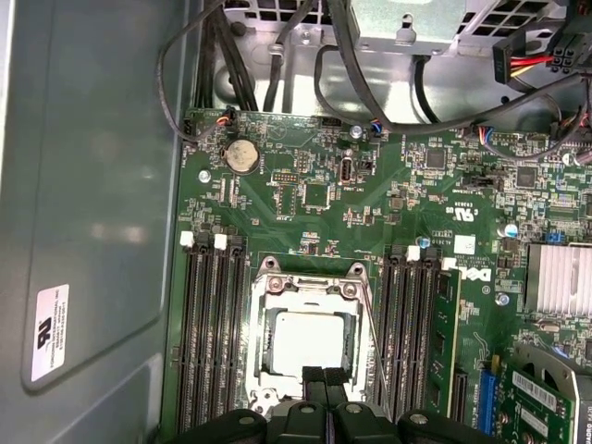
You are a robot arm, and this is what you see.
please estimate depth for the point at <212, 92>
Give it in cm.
about 25.3 cm
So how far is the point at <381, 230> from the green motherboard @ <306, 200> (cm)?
about 5.1 cm
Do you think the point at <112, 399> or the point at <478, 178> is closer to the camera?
the point at <112, 399>
